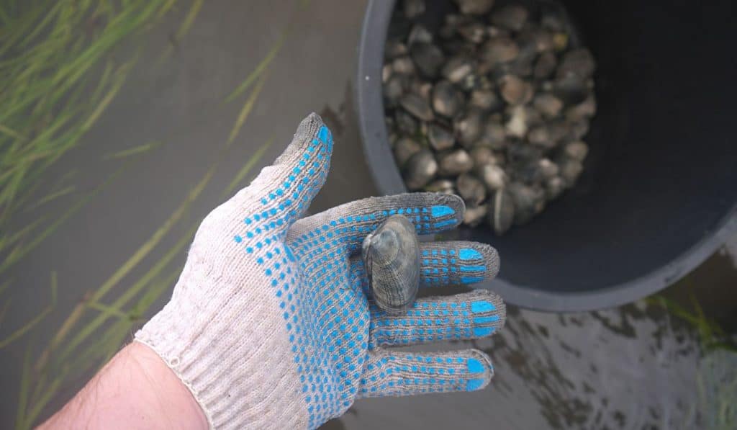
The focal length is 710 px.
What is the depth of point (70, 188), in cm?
47.6
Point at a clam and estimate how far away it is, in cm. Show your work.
Pixel: (393, 264)
Endpoints: (392, 215), (394, 314)
Apparent size = sqrt((394 - 392)**2 + (314 - 215)**2) = 99 px
True size ~ 5.0 cm
Distance from the camera = focal length * true size / apparent size = 710 * 5.0 / 99 = 35.9 cm
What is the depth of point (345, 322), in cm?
37.3
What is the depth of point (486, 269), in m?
0.384
